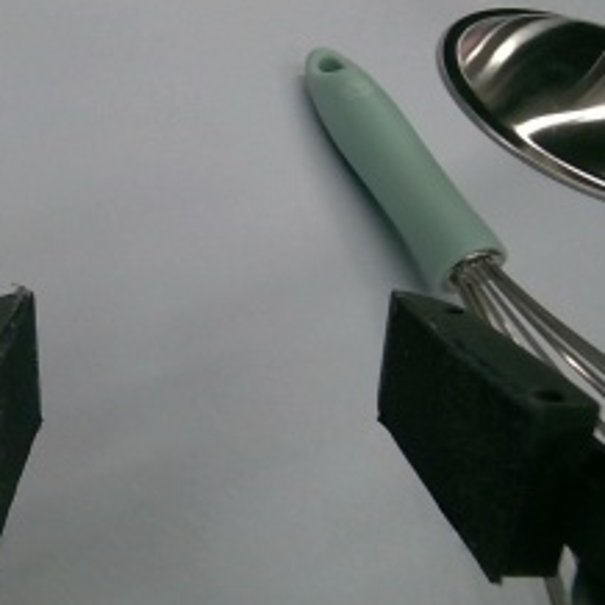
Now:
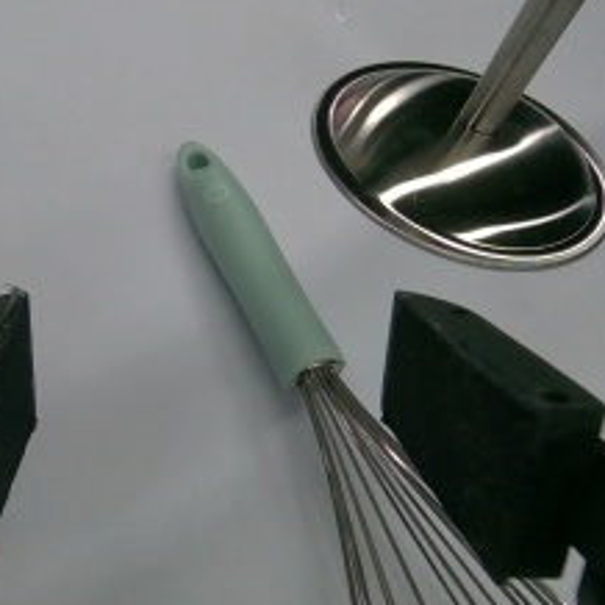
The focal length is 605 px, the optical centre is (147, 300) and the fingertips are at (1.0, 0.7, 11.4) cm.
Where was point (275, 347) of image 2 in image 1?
[422, 240]
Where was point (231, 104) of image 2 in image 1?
[354, 26]
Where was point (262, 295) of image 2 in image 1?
[409, 187]
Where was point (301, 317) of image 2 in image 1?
[452, 207]
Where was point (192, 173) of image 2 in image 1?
[325, 75]
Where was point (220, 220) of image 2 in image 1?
[357, 116]
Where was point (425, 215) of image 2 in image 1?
[566, 149]
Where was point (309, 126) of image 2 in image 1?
[436, 55]
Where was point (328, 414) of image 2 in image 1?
[498, 303]
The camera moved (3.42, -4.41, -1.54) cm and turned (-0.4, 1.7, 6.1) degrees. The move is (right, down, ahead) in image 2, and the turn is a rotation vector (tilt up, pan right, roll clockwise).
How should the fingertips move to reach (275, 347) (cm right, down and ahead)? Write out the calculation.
In image 1: (422, 240)
Lens distortion: small
Corrected for the turn = (422, 240) rotated by (0.4, -1.7, -6.1) degrees = (393, 209)
Disparity in y = 209 - 347 = -138 px
Pixels from centre = 209 - 300 = -91 px
Depth = (focal length * move down - pixels from centre * move ahead) / disparity = (605 * (-4.41) - (-91) * (-1.54)) / (-138) = (-2668.05 - 140.14) / (-138) = -2808.19 / (-138) = 20.3 cm
Right of the camera = (x - centre x) * depth / focal length = (275 - 147) * 20.3 / 605 = 4.3 cm
Down from the camera = (y - centre y) * depth / focal length = (347 - 300) * 20.3 / 605 = 1.6 cm
Offset = (right, down, depth) - fingertips = (4.3, 1.6, 20.3) - (1.0, 0.7, 11.4) = (3.3, 0.9, 8.9) cm
Between the fingers? no
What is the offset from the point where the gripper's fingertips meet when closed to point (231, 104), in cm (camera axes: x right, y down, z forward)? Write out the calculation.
In image 1: (354, 26)
Lens distortion: small
Corrected for the turn = (354, 26) rotated by (0.4, -1.7, -6.1) degrees = (305, 4)
Disparity in y = 4 - 104 = -100 px
Pixels from centre = 4 - 300 = -296 px
Depth = (focal length * move down - pixels from centre * move ahead) / disparity = (605 * (-4.41) - (-296) * (-1.54)) / (-100) = (-2668.05 - 455.84) / (-100) = -3123.89 / (-100) = 31.2 cm
Right of the camera = (x - centre x) * depth / focal length = (231 - 147) * 31.2 / 605 = 4.3 cm
Down from the camera = (y - centre y) * depth / focal length = (104 - 300) * 31.2 / 605 = -10.1 cm
Offset = (right, down, depth) - fingertips = (4.3, -10.1, 31.2) - (1.0, 0.7, 11.4) = (3.3, -10.8, 19.8) cm
Between the fingers? no
